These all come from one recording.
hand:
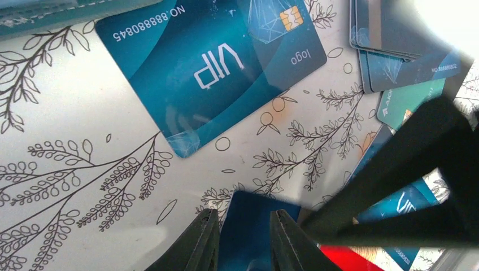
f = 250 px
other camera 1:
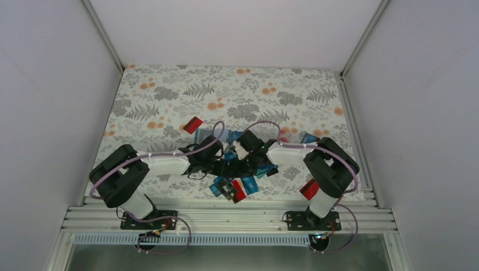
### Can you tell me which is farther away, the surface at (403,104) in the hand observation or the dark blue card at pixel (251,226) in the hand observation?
The surface at (403,104) in the hand observation.

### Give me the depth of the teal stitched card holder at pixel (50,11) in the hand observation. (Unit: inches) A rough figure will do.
Roughly 3 inches.

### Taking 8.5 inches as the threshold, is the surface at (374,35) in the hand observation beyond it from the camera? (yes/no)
No.

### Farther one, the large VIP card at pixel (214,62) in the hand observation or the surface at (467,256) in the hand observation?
The surface at (467,256) in the hand observation.

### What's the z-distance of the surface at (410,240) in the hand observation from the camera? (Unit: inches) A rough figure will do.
Roughly 4 inches.

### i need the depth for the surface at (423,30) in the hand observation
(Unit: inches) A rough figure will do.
Roughly 6 inches.

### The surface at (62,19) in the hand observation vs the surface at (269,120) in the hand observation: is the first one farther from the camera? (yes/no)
No.

